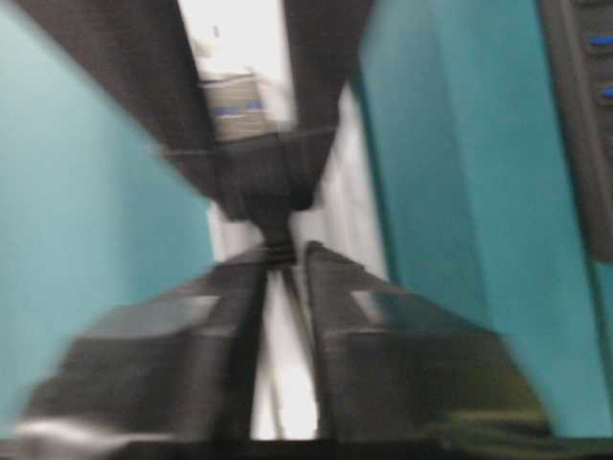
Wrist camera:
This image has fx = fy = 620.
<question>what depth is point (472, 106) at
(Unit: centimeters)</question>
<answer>That's 25.4 centimeters.</answer>
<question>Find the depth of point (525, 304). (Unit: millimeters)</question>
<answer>Depth: 249 millimeters.</answer>
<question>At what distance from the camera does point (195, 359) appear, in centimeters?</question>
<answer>8.4 centimeters from the camera.</answer>
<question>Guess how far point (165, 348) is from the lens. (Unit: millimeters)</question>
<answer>Its depth is about 87 millimeters.</answer>
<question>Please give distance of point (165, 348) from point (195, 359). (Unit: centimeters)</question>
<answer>It comes to 0.6 centimeters.</answer>
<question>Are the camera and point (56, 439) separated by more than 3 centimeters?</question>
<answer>Yep.</answer>
